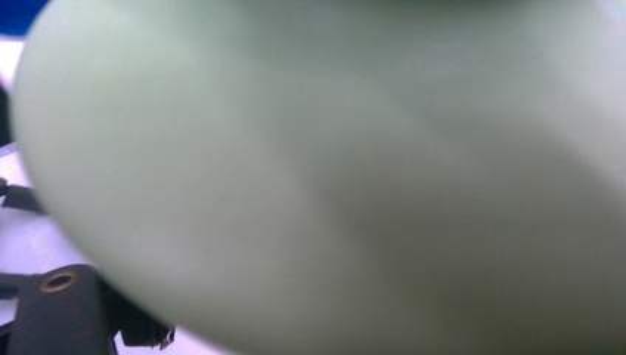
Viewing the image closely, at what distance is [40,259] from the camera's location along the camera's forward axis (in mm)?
286

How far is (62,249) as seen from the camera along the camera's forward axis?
294 millimetres

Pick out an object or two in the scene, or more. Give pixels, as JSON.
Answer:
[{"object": "green wall", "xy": [332, 178]}]
